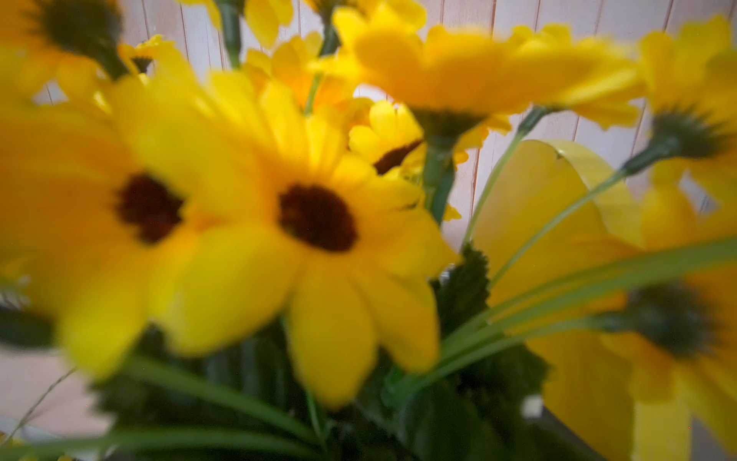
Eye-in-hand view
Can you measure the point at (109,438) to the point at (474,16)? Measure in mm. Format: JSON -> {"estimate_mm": 485}
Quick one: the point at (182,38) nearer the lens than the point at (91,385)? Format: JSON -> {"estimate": false}
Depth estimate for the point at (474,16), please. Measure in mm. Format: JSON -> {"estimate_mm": 355}
